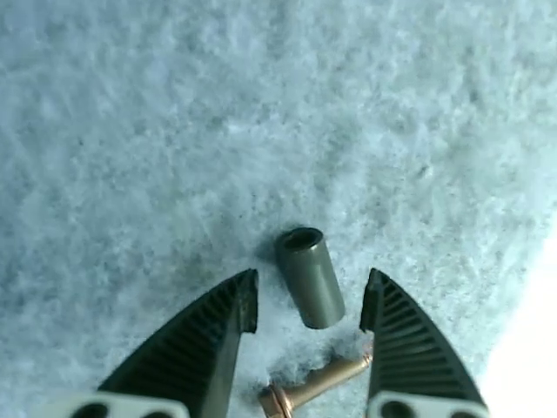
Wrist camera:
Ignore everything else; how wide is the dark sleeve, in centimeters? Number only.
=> 1.8
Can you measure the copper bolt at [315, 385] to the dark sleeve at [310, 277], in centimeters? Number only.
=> 5.4
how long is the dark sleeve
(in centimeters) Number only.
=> 3.8
